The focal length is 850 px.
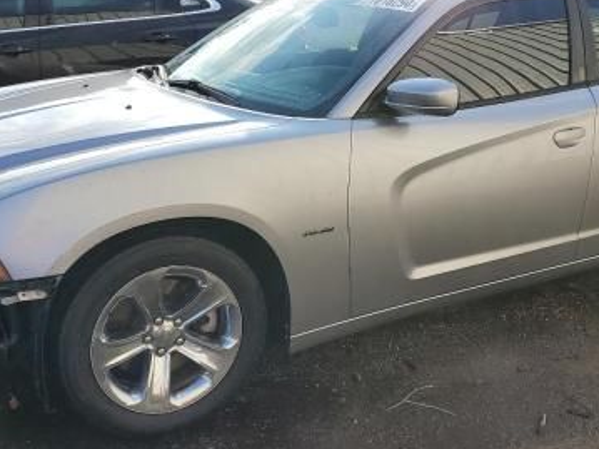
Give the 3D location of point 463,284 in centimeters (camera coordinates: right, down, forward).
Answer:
(68, 25, 349)

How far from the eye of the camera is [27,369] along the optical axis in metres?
2.80

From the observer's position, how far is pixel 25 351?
9.11ft

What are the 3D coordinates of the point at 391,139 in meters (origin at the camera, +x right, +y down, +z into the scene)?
(0.35, -0.32, 3.18)

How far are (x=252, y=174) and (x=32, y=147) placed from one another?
0.79 m

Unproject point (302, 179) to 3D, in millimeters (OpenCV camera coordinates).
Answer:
(13, -161, 3020)

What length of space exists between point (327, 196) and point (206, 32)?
3905 millimetres

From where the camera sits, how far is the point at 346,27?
355cm

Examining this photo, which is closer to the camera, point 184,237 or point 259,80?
point 184,237

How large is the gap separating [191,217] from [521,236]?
1489 millimetres

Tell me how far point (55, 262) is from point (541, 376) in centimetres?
202

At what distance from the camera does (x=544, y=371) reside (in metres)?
3.54

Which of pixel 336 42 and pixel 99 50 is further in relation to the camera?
pixel 99 50

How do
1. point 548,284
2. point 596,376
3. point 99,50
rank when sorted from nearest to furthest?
point 596,376
point 548,284
point 99,50

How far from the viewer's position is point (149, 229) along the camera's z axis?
2.84 meters

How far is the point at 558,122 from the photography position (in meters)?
3.55

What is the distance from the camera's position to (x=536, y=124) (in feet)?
11.5

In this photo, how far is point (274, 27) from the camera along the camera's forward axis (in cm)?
385

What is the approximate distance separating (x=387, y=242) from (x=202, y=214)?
0.76 m

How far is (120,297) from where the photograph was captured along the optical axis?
2.84 metres

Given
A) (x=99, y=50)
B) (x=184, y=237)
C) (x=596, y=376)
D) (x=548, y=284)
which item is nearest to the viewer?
(x=184, y=237)

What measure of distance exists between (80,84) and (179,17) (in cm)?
271

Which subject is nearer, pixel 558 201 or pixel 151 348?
pixel 151 348
